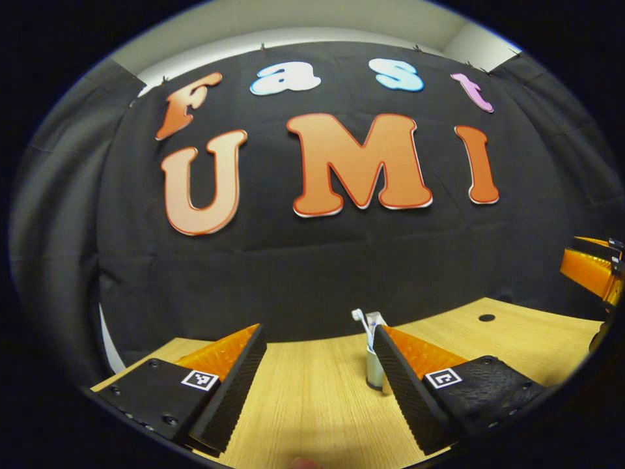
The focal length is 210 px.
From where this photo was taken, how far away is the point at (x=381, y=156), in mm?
504 millimetres.

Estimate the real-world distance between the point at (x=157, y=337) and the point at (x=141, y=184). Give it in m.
0.655 metres.

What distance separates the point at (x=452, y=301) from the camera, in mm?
545 millimetres.

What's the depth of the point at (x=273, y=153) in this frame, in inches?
19.9 inches.

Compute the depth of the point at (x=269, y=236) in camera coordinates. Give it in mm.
523 millimetres.

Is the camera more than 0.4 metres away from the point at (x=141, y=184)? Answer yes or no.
Yes.

